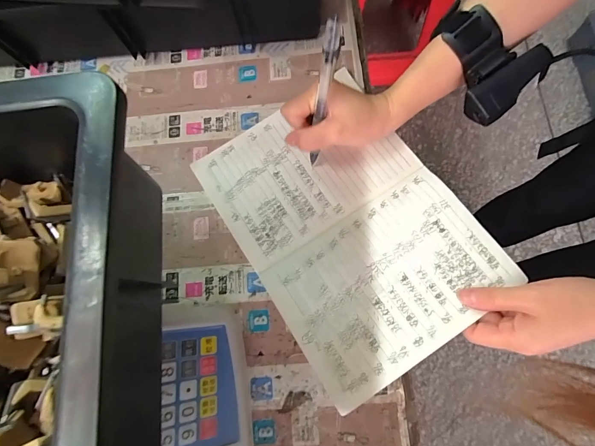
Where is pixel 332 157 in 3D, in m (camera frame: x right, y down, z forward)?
(0.036, -0.067, 0.345)

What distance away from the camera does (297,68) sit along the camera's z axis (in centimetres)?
38.2

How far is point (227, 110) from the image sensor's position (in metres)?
0.37

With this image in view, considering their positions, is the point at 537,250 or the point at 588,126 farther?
the point at 537,250

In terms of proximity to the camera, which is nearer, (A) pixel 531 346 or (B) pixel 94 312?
(B) pixel 94 312

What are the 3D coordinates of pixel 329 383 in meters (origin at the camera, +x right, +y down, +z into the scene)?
(0.027, 0.133, 0.277)

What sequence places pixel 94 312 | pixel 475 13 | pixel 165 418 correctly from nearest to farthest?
pixel 94 312 → pixel 165 418 → pixel 475 13

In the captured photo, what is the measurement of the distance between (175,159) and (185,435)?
25.9 centimetres

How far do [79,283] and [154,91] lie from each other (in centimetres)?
32.5

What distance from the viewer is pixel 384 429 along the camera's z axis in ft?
0.96

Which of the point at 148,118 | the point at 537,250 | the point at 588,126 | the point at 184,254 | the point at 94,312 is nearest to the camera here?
the point at 94,312

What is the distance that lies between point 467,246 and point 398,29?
131.1 cm

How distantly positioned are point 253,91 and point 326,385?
309 mm

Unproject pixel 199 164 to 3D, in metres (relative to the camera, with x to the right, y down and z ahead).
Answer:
(-0.103, -0.062, 0.354)

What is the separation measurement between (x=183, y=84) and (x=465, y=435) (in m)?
1.17

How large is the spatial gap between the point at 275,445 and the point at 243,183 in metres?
0.24

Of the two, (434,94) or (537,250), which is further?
(537,250)

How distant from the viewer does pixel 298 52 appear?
38.8 cm

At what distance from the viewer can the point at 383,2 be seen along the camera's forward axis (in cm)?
130.7

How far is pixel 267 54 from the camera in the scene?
0.39 meters

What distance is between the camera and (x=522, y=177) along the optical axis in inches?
45.08

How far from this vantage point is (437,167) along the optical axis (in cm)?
117.2

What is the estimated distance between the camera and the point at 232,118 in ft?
1.22
